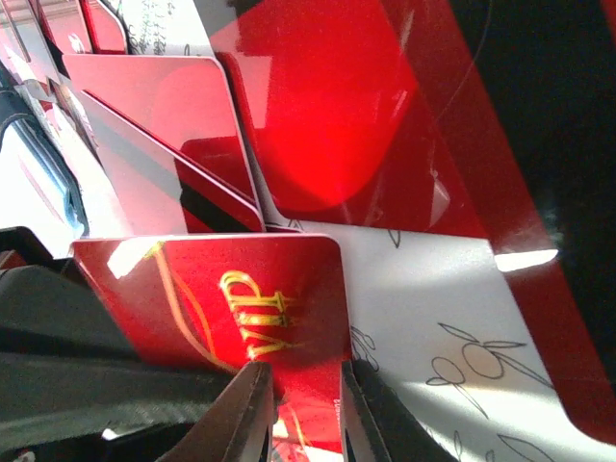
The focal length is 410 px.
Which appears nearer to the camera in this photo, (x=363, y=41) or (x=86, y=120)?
(x=363, y=41)

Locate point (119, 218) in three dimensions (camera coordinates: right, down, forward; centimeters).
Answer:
(-8.5, -0.5, 18.6)

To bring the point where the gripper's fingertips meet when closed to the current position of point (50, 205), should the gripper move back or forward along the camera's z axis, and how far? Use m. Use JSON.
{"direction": "forward", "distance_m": 0.200}

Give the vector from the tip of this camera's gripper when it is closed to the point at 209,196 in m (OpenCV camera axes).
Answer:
(-0.025, -0.043, 0.003)

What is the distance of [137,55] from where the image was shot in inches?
3.51

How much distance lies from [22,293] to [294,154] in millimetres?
91

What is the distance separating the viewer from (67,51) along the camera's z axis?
0.402 ft

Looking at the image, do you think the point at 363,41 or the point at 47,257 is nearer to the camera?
the point at 363,41

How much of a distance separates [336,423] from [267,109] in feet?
0.26

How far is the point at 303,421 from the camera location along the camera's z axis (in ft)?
0.35

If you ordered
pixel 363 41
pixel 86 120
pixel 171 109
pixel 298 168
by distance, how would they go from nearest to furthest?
pixel 363 41 → pixel 298 168 → pixel 171 109 → pixel 86 120

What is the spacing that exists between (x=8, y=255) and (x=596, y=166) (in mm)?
161

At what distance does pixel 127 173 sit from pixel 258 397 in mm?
97

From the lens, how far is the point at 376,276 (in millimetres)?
67

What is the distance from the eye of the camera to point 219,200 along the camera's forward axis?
0.10 meters

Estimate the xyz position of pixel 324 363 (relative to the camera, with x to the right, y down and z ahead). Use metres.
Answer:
(0.004, 0.029, 0.092)

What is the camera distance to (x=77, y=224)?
0.29 metres

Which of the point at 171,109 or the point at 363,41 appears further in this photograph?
the point at 171,109

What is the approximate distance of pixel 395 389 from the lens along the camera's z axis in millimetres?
82

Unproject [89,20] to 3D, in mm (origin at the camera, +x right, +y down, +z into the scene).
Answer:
(-53, -51, 100)

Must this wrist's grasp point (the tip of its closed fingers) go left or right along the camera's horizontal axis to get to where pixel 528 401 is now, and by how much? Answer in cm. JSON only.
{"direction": "right", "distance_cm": 2.9}

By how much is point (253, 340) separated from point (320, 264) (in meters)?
0.03

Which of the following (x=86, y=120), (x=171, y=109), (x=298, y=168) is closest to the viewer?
(x=298, y=168)

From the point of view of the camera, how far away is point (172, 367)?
0.10 m

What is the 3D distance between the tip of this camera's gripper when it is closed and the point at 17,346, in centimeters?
7.5

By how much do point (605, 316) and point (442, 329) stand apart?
0.077 ft

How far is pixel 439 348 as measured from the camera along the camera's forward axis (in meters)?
0.07
